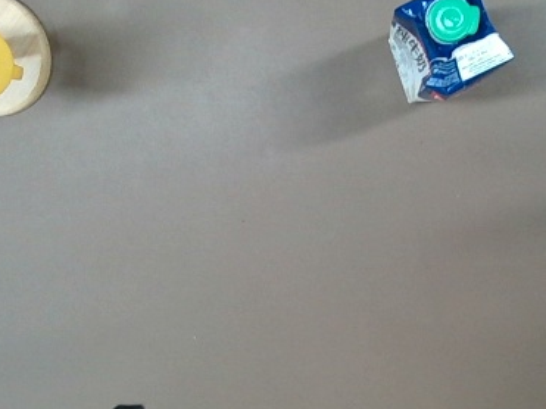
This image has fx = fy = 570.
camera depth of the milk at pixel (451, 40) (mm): 396
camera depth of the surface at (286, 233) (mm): 646
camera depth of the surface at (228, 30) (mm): 620
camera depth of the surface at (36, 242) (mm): 705
